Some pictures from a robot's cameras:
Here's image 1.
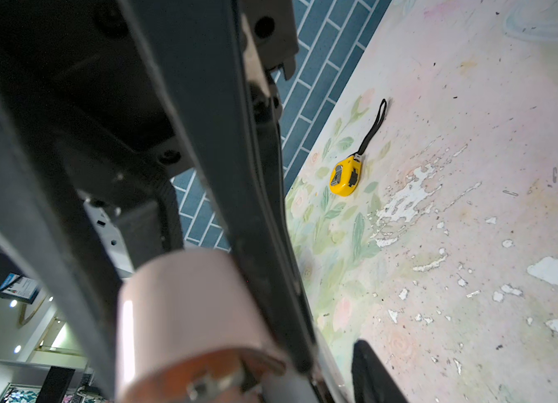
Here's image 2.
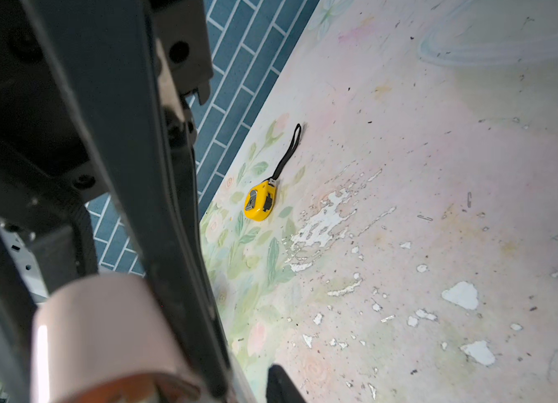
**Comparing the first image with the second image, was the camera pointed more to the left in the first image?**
yes

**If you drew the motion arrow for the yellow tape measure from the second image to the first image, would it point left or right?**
right

